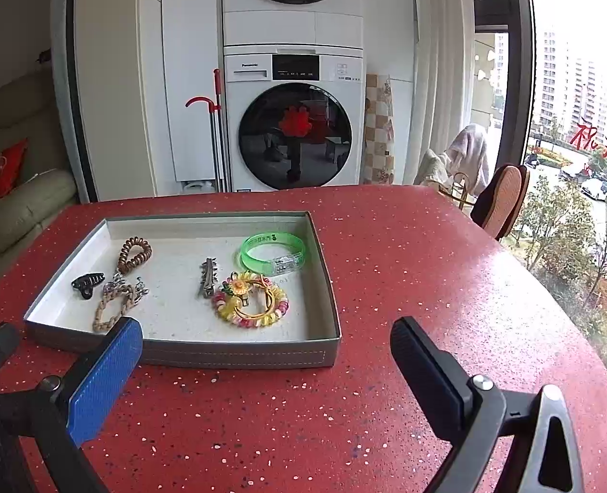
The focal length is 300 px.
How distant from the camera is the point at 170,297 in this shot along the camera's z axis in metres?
0.276

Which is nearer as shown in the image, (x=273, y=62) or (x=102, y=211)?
(x=102, y=211)

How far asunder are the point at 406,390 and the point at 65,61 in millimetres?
1262

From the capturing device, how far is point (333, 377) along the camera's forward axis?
0.219 m

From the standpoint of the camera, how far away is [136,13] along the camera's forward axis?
2.009 feet

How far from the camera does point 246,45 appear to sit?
3.175 ft

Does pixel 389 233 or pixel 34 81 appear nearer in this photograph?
pixel 389 233

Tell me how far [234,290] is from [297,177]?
1.106 m

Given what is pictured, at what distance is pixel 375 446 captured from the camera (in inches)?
6.61

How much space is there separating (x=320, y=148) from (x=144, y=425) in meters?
1.247

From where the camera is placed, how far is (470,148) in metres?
0.767

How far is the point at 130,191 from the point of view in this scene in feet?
3.120

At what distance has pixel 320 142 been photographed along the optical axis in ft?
4.084

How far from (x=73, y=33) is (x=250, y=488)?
124.2cm

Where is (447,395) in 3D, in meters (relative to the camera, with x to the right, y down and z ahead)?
(0.042, 0.042, 0.070)

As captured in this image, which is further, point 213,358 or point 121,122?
point 121,122

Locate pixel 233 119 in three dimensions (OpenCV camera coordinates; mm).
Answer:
(-279, -530, 1127)
